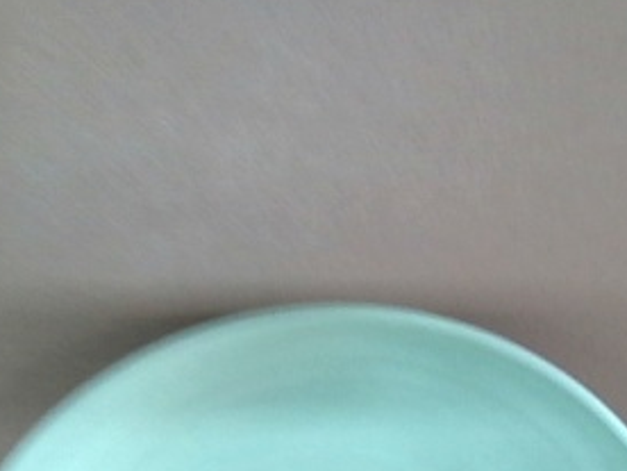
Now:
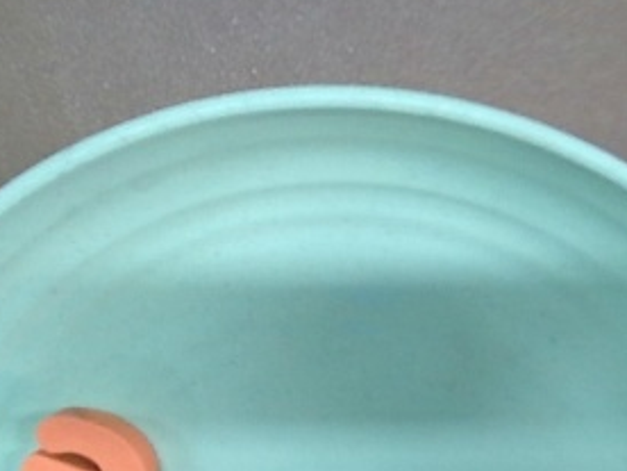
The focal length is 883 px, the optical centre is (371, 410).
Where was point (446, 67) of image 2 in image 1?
[415, 268]
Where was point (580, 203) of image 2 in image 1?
[509, 372]
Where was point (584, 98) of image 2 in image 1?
[510, 291]
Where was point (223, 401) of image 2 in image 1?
out of view
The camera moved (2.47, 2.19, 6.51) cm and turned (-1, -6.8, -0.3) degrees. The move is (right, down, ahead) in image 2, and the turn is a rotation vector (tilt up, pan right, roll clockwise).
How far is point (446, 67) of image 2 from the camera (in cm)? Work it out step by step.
Same point in image 1: (415, 268)
Lens distortion: small
Corrected for the turn = (415, 268) rotated by (1, 6.8, 0.3) degrees = (522, 251)
Disparity in y = 251 - 67 = 184 px
Pixels from centre = 251 - 410 = -159 px
Depth = (focal length * move down - pixels from centre * move ahead) / disparity = (883 * 2.19 - (-159) * 6.51) / 184 = (1933.77 - (-1035.09)) / 184 = 2968.86 / 184 = 16.1 cm
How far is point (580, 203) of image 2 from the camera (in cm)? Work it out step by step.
Same point in image 1: (509, 372)
Lens distortion: small
Corrected for the turn = (509, 372) rotated by (1, 6.8, 0.3) degrees = (619, 356)
Disparity in y = 356 - 203 = 153 px
Pixels from centre = 356 - 410 = -54 px
Depth = (focal length * move down - pixels from centre * move ahead) / disparity = (883 * 2.19 - (-54) * 6.51) / 153 = (1933.77 - (-351.54)) / 153 = 2285.31 / 153 = 14.9 cm
